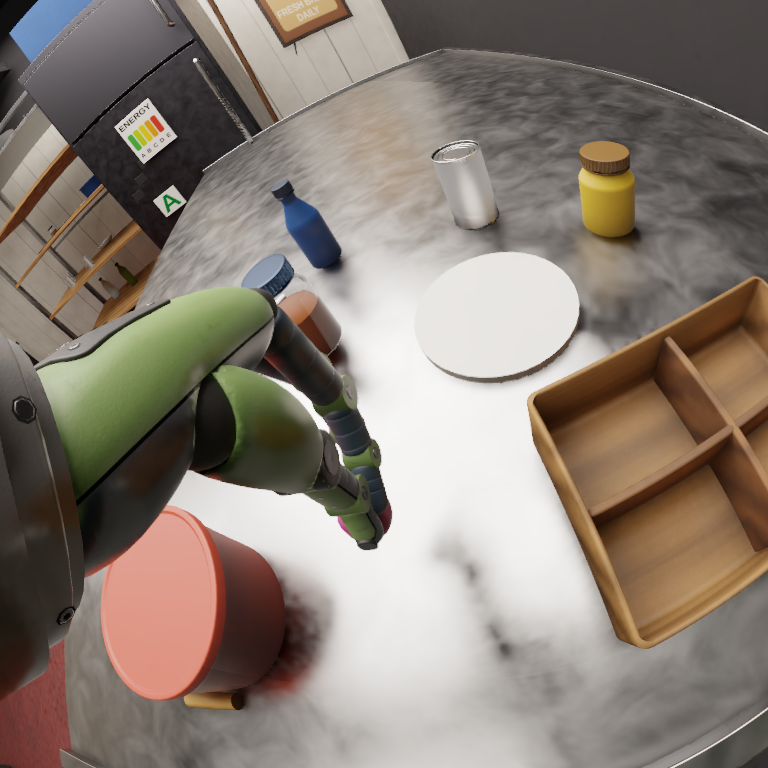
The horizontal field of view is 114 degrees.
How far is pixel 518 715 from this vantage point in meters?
0.163

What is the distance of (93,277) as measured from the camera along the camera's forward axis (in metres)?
2.874

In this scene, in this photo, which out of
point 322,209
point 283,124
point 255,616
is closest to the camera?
point 255,616

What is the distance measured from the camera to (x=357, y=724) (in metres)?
0.192

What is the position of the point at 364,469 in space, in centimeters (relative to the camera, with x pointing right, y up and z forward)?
(-0.9, -3.9, 17.2)

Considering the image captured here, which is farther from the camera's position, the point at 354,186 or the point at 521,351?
the point at 354,186

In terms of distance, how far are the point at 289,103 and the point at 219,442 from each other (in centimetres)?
316.5

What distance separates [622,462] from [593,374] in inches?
2.63

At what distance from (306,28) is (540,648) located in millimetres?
3239

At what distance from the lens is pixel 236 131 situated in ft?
4.773

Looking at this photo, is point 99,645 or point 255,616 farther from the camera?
point 99,645

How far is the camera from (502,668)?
0.186 metres

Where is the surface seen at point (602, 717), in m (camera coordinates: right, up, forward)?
(0.130, -0.198, 0.141)

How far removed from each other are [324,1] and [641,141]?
9.151ft

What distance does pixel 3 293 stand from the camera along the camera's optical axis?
2.554 metres

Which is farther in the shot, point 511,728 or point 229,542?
point 229,542

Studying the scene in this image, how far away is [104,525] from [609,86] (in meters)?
0.997

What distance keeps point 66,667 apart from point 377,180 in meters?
0.921

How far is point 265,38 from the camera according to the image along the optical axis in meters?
1.875

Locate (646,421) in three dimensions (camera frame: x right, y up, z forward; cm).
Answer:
(18.6, -2.7, 22.9)

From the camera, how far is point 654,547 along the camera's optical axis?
18.4 centimetres

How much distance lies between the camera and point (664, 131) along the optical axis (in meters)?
0.406

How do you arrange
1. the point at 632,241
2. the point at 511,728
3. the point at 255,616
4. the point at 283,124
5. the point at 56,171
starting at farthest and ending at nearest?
the point at 56,171 → the point at 283,124 → the point at 632,241 → the point at 255,616 → the point at 511,728
